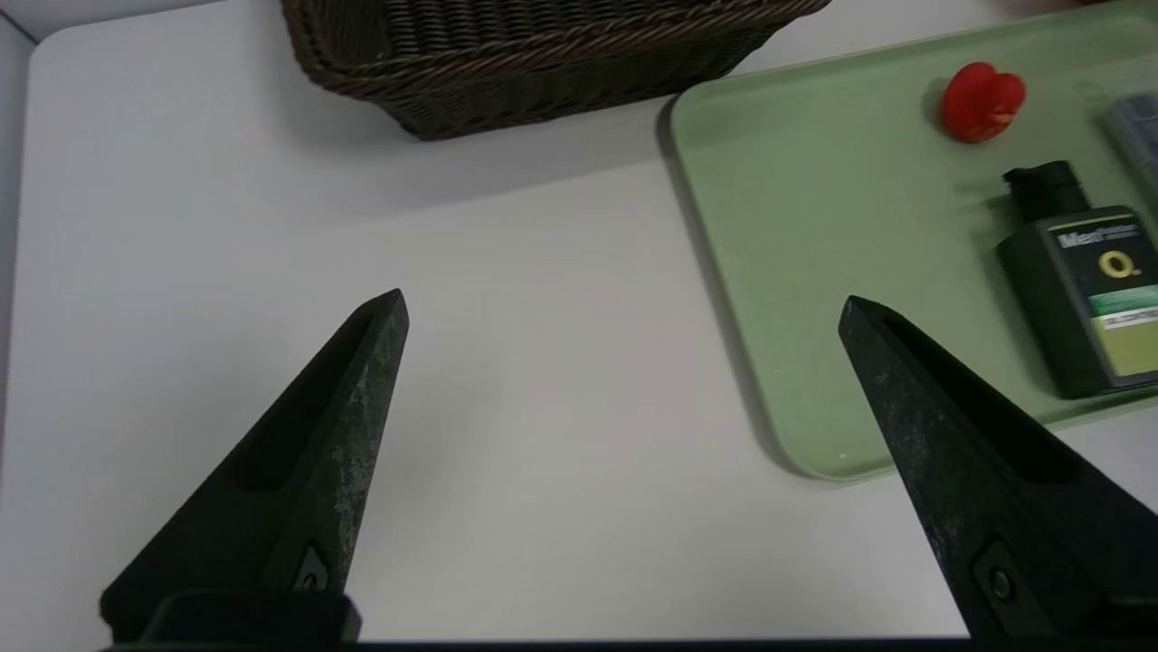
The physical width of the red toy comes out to 0.043 m.
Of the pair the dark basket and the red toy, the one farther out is the red toy.
